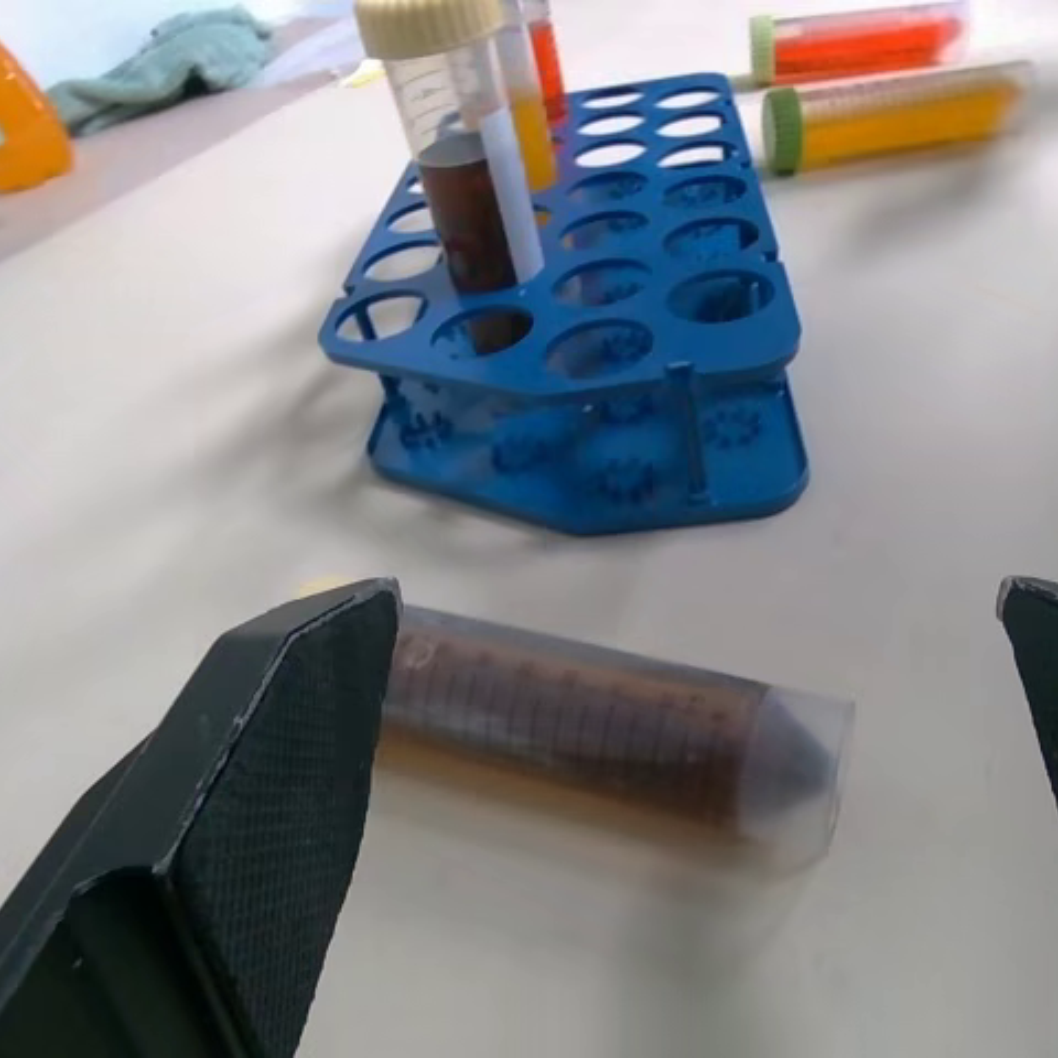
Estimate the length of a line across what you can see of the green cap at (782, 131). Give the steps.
Real size ≈ 3.5 cm
Opposite edges: (782, 89), (782, 175)
Size in pixels = 175 - 89 = 86 px
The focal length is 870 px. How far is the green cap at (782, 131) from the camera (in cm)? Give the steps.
Distance = focal length * real size / size in pixels = 870 * 3.5 / 86 = 35.4 cm
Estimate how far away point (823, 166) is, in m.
0.39
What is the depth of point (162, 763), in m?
0.06
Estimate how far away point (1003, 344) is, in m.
0.26
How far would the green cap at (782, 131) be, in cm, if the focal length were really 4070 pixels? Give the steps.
Distance = focal length * real size / size in pixels = 4070 * 3.5 / 86 = 165.6 cm
